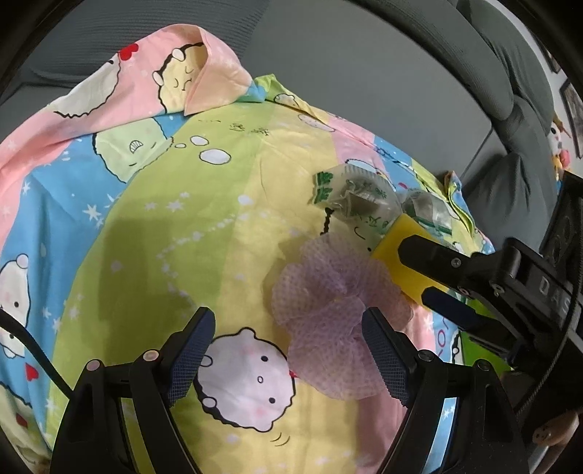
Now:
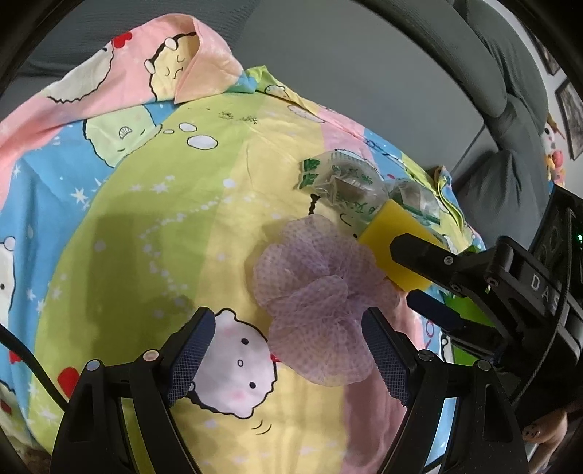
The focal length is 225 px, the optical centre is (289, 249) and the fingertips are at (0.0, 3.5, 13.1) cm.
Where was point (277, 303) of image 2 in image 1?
[296, 322]
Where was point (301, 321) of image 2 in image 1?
[320, 340]
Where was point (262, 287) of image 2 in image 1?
[282, 307]
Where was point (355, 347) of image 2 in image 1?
[371, 363]
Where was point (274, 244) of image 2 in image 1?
[292, 263]
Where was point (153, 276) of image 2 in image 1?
[171, 297]
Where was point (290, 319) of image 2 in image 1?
[309, 338]
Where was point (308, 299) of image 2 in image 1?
[326, 319]
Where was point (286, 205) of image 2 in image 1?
[302, 221]
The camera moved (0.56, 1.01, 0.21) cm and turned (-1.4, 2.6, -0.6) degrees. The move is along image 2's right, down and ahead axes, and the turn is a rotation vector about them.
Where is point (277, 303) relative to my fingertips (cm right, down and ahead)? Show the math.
In image 1: (296, 322)
Lens distortion: too large to triangulate
Depth ≈ 13.7 cm
Right of the camera = (x − centre x) × depth / focal length = (277 − 289) × 13.7 / 225 = -0.7 cm
Down from the camera = (y − centre y) × depth / focal length = (303 − 249) × 13.7 / 225 = 3.3 cm
From the fingertips = (right, down, depth) − fingertips = (-0.7, 3.3, 13.7) − (0.0, 3.5, 13.1) = (-0.7, -0.2, 0.6) cm
Between the fingers? maybe
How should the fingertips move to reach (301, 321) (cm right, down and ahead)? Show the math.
In image 1: (320, 340)
Lens distortion: too large to triangulate
Depth ≈ 13.1 cm
Right of the camera = (x − centre x) × depth / focal length = (301 − 289) × 13.1 / 225 = 0.7 cm
Down from the camera = (y − centre y) × depth / focal length = (321 − 249) × 13.1 / 225 = 4.2 cm
From the fingertips = (right, down, depth) − fingertips = (0.7, 4.2, 13.1) − (0.0, 3.5, 13.1) = (0.7, 0.7, 0.0) cm
Between the fingers? yes
